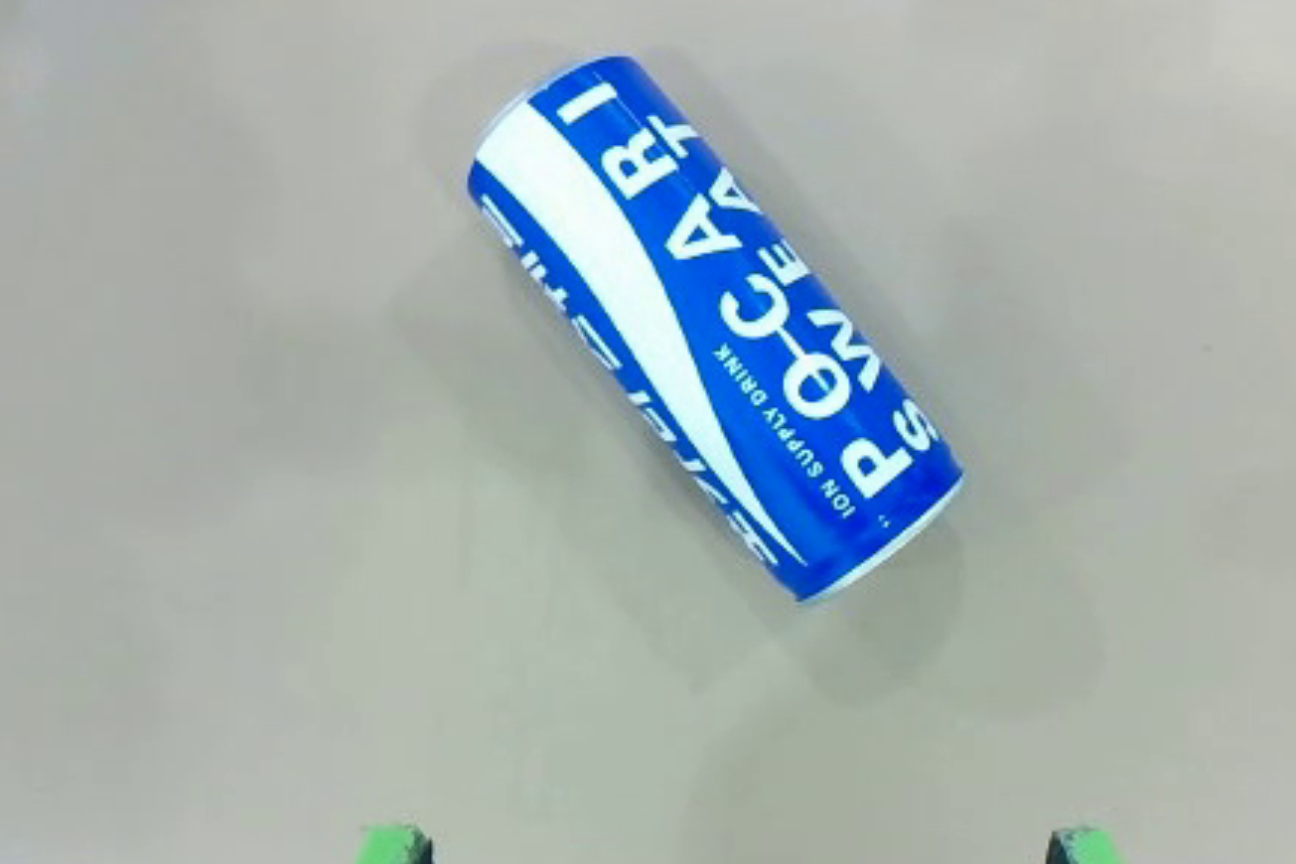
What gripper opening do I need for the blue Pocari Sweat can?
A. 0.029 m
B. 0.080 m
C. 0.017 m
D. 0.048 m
D
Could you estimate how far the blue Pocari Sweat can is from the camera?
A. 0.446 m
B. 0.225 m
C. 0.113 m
B
